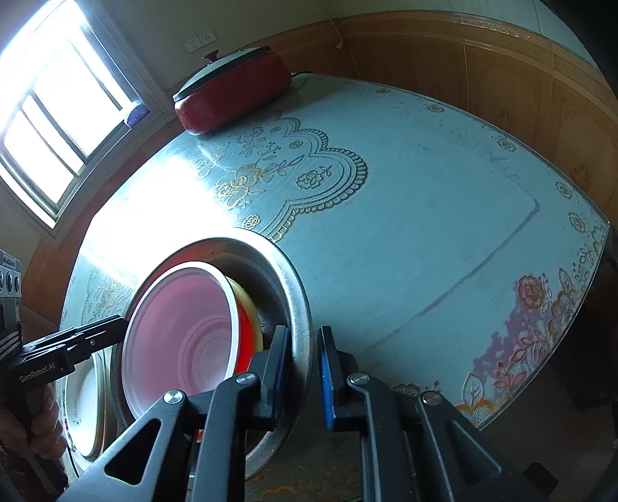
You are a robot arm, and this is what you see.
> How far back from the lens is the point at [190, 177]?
38.4 centimetres.
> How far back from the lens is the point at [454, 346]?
12.2 centimetres.
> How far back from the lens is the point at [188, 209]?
32.0 centimetres.
